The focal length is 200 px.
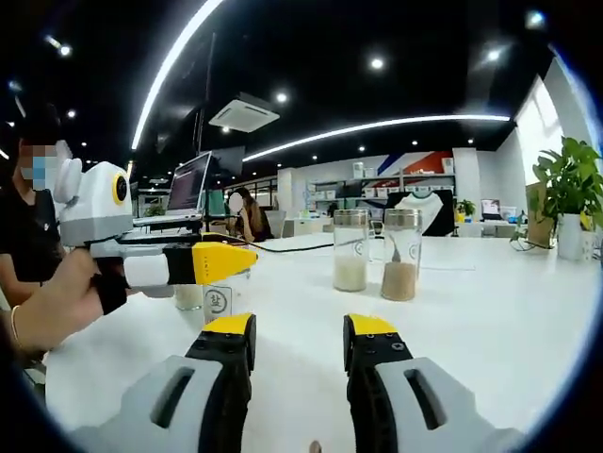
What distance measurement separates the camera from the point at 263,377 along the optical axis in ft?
0.385

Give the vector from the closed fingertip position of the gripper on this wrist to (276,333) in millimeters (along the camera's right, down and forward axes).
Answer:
(-35, 55, 55)

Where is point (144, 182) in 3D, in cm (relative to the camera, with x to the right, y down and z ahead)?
(-502.1, -141.3, 490.3)

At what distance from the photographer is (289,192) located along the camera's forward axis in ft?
19.173

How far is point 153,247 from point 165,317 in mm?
142

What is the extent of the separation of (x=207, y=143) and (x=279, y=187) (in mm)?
2510

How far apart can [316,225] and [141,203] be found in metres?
5.459

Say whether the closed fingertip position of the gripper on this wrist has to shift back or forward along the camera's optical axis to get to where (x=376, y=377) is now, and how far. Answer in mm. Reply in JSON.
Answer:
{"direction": "back", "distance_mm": 77}

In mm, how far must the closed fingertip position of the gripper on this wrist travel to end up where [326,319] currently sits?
99

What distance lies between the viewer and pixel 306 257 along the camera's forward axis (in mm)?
543

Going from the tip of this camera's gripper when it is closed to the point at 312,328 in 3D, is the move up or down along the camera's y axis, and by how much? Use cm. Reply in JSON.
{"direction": "down", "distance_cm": 5.3}

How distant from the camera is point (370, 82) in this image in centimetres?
237.8

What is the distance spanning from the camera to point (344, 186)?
3902 millimetres

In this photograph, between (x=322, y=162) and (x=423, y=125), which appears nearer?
(x=423, y=125)

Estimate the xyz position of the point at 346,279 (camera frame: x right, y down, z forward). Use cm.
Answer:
(7.0, 8.0, 28.5)

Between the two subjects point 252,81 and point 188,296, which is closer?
point 188,296

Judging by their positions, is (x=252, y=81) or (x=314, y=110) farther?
(x=314, y=110)

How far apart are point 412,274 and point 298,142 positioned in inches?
179.87

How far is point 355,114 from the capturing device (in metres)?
3.463

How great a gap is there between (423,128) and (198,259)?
5.110m

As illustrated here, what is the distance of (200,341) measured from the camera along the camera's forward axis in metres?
0.070

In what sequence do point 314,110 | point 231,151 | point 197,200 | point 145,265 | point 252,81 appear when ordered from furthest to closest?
point 314,110 → point 252,81 → point 231,151 → point 197,200 → point 145,265

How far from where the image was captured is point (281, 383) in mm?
111

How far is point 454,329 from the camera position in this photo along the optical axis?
13.8cm

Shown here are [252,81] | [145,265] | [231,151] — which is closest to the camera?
[145,265]

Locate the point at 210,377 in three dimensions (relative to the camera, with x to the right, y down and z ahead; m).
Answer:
(-0.030, 0.051, 0.048)

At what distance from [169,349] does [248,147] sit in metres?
5.542
